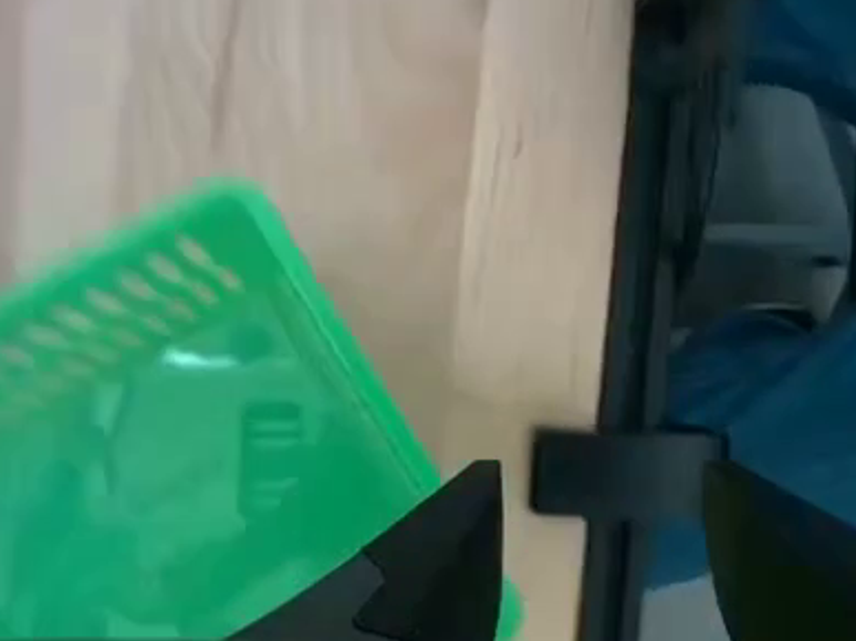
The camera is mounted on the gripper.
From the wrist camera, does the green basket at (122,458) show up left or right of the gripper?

left

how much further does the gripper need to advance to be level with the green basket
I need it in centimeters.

7.1 cm

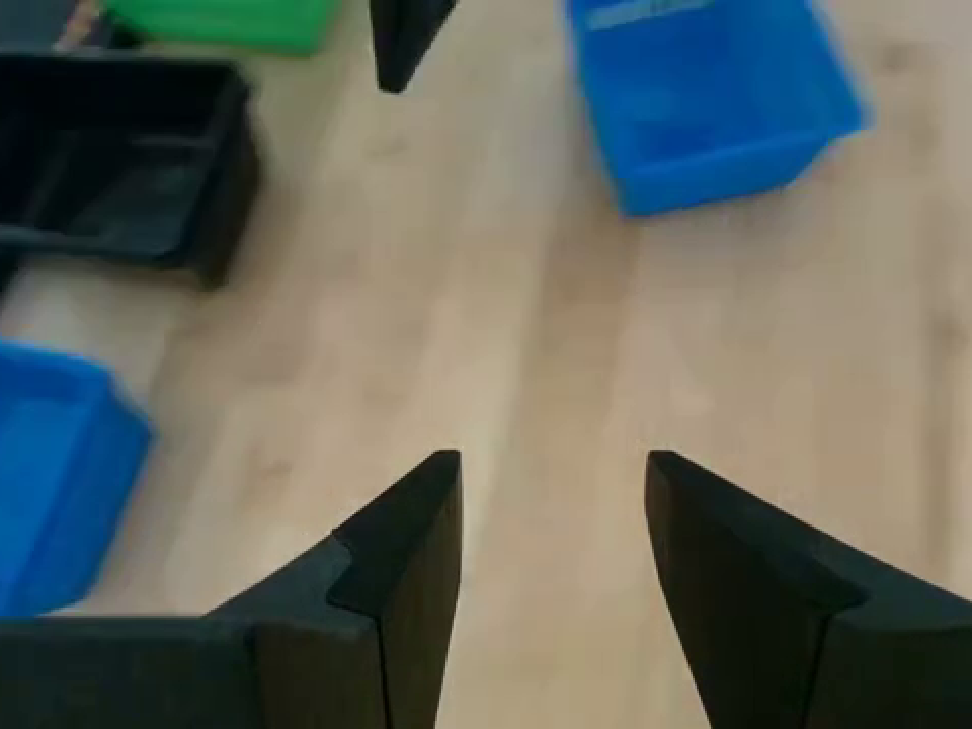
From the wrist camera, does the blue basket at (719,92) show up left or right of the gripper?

right

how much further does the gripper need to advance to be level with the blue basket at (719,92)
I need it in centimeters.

29.7 cm

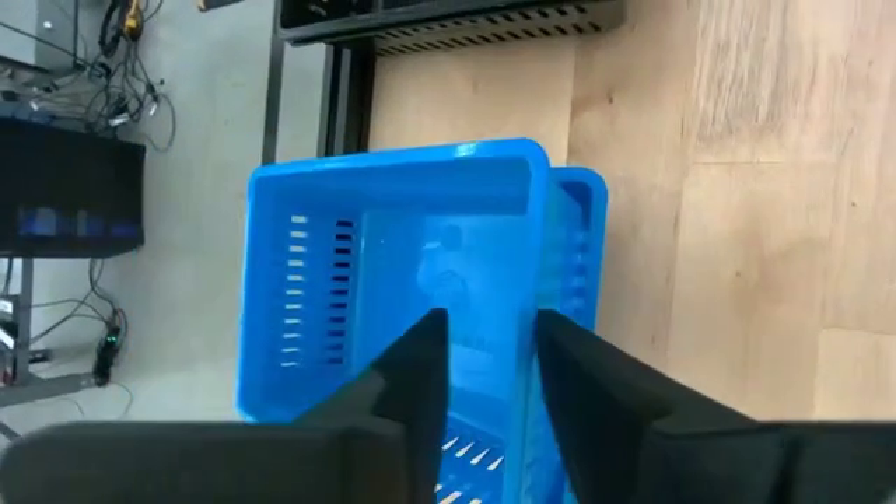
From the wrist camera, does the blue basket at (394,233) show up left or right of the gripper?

left

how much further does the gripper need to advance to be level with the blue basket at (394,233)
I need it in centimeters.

11.8 cm

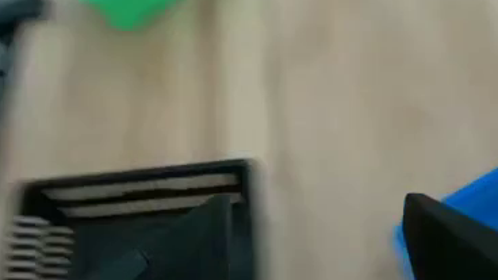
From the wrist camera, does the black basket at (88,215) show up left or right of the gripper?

left

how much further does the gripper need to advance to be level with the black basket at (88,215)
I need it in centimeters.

17.2 cm

